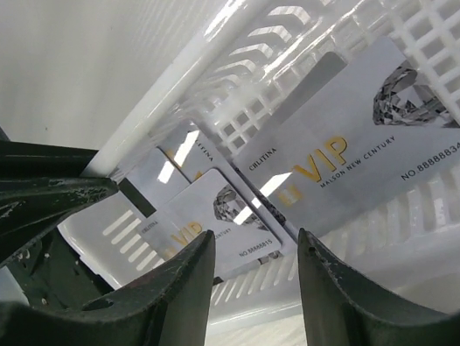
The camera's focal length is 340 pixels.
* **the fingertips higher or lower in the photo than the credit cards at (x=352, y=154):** lower
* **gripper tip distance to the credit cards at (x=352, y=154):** 0.06 meters
